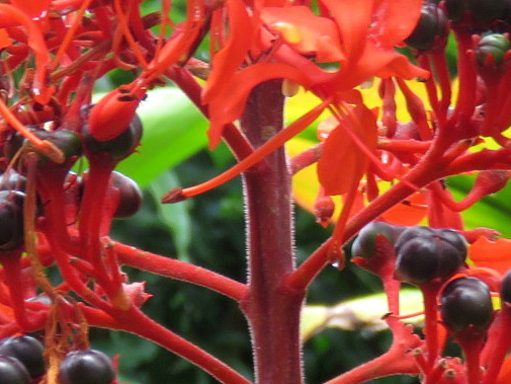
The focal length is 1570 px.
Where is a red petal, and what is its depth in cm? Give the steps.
Pixel: (346, 152)
Edges: (327, 195), (367, 108)
Size in the image = sqrt((367 - 327)**2 + (195 - 108)**2) = 96 px
Actual size ~ 1.2 cm
Distance = focal length * actual size / size in the image = 1570 * 1.2 / 96 = 19.6 cm
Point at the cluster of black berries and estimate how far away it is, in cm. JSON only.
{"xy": [477, 295], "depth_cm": 20.9}
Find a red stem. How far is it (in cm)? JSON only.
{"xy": [179, 350], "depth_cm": 22.1}
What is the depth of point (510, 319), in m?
0.215
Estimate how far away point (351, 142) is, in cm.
20.1
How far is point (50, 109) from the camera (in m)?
0.207
